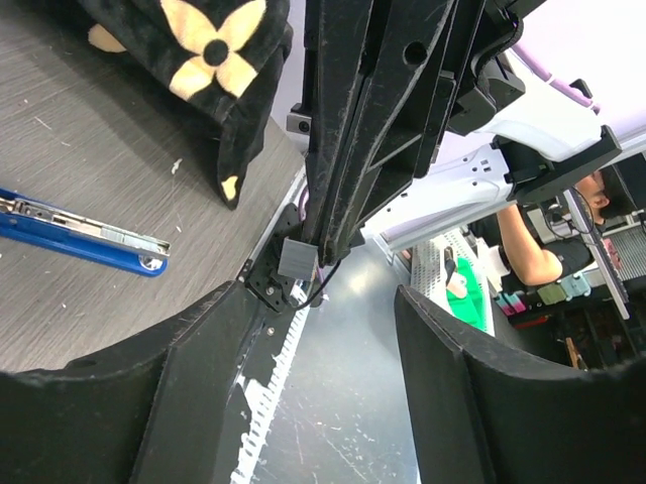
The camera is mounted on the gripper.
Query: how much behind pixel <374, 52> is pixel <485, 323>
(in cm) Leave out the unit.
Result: 79.7
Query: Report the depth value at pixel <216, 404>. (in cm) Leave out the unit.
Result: 11.0
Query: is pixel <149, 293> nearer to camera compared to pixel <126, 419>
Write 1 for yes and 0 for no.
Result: 0
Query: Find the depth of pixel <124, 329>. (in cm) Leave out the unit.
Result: 38.1
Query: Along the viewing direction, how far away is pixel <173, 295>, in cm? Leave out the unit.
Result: 43.8
